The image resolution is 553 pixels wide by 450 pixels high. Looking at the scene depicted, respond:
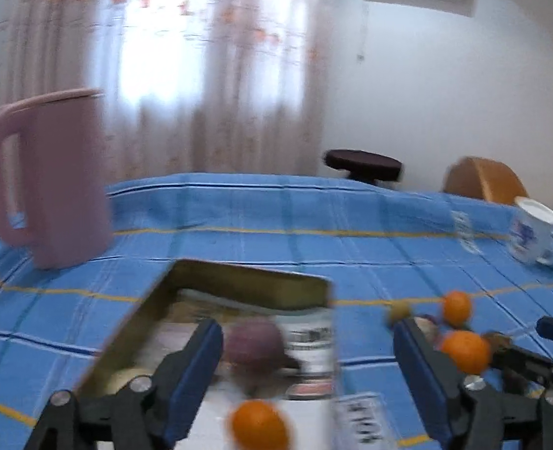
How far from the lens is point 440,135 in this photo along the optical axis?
85.99 inches

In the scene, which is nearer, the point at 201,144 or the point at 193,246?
the point at 193,246

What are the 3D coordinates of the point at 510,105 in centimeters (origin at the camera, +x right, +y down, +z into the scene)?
(190.5, -105.8, 179.2)

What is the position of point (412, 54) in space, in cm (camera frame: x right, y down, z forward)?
(109.5, -147.0, 204.7)

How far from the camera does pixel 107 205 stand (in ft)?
1.198

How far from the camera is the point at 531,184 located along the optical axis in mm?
1892

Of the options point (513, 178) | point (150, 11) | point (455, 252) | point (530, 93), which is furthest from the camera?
point (530, 93)

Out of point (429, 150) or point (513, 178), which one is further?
point (429, 150)

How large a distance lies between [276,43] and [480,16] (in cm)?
177.9

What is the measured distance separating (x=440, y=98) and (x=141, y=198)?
2484mm

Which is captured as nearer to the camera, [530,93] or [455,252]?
[455,252]

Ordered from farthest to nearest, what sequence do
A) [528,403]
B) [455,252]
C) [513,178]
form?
1. [513,178]
2. [455,252]
3. [528,403]

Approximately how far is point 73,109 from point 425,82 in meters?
2.565

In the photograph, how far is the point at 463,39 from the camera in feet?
5.850

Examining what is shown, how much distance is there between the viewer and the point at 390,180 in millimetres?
2061

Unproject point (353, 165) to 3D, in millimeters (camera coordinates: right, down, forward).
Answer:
(541, -427, 2062)

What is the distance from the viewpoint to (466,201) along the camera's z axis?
48.7 cm

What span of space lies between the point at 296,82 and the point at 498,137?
68.04 inches

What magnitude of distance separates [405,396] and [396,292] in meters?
0.143

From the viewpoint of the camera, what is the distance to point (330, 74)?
2.403 meters

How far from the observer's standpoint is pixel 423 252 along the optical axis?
40.2cm

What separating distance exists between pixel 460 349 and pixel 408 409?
6.5cm

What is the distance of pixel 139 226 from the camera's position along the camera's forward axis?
0.417m
